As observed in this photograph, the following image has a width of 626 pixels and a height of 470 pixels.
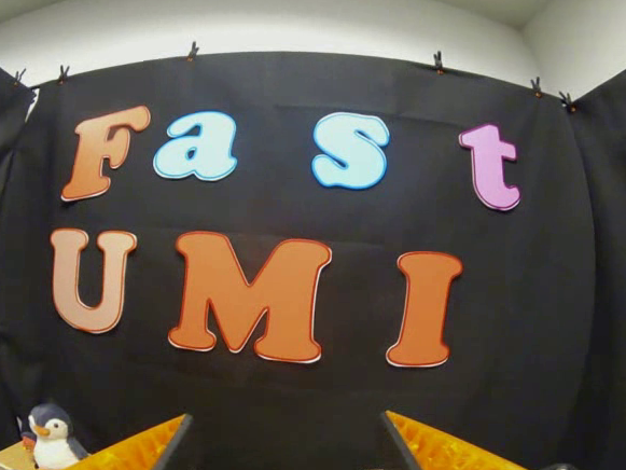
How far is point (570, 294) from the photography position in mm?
838

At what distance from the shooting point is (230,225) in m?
0.864

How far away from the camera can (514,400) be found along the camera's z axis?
2.484ft

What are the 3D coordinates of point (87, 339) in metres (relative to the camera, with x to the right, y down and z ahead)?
(-0.635, 0.320, 0.809)

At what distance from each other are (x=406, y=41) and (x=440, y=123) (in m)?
0.747

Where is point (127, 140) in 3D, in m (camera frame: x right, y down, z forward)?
(-0.564, -0.353, 0.959)

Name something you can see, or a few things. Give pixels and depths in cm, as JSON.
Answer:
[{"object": "penguin plush toy", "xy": [55, 439], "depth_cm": 48.5}]

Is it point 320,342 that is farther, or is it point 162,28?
point 162,28

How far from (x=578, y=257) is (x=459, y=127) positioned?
58.1 cm

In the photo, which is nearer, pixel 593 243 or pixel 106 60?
pixel 593 243

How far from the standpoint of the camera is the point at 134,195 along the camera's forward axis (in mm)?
904

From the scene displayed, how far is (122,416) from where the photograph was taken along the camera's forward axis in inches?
29.20

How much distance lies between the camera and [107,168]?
3.074ft

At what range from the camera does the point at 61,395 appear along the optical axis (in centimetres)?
77.7

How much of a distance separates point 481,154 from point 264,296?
776mm

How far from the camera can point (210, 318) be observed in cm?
80.5

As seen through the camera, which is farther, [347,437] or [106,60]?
[106,60]

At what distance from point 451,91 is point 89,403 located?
156.9 centimetres
